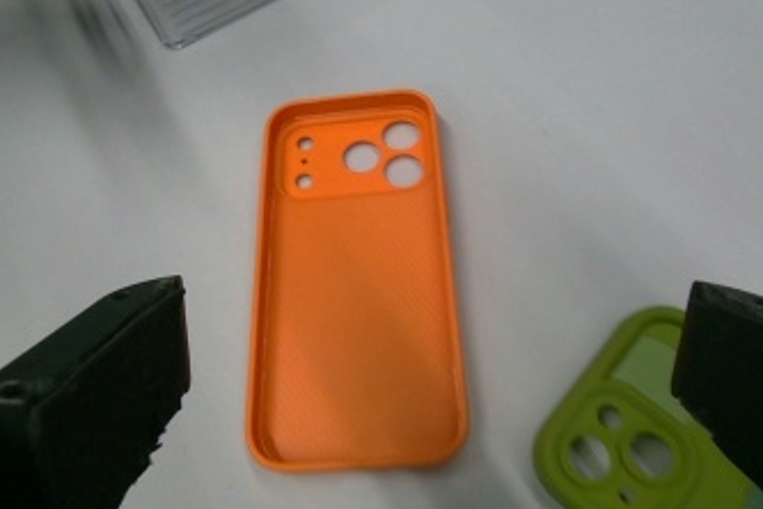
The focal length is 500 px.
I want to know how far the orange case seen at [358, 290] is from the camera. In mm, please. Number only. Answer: 191
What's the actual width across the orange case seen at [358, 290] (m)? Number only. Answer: 0.075
